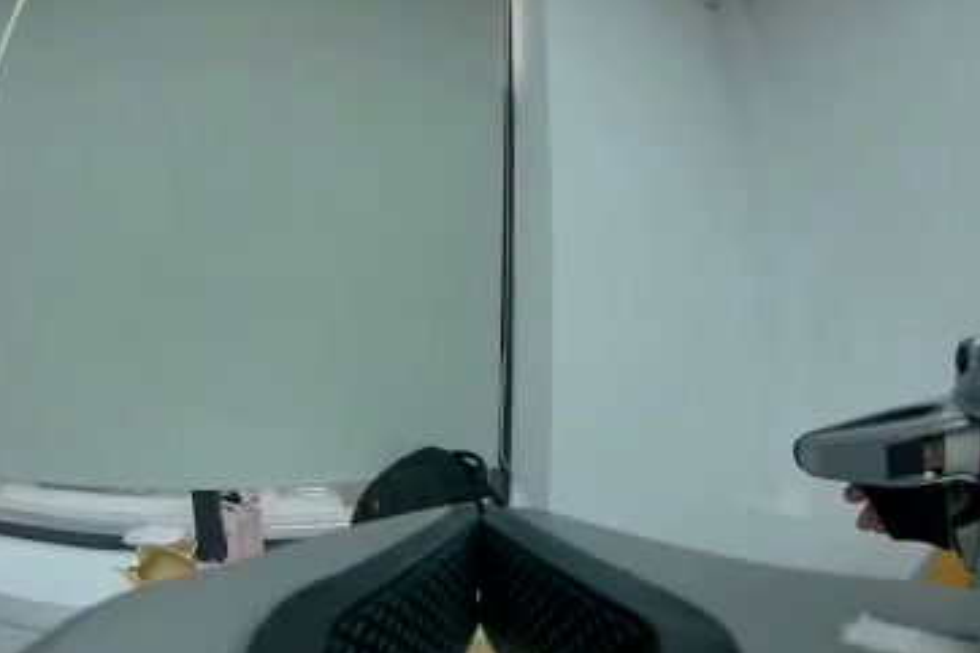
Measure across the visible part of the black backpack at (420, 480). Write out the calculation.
Actual size ≈ 32.3 cm
Edge pixels: (363, 491), (486, 469)
Size in pixels = √((486 - 363)² + (491 - 469)²) = 125 px
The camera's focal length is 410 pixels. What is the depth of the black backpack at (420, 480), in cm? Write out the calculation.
Depth = focal length · actual size / size in pixels = 410 · 32.3 / 125 = 105.9 cm
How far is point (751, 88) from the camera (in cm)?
142.8
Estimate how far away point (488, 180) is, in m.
1.279
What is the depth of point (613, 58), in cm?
122.3
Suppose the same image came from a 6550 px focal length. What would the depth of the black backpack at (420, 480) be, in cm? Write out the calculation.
Depth = focal length · actual size / size in pixels = 6550 · 32.3 / 125 = 1692.5 cm
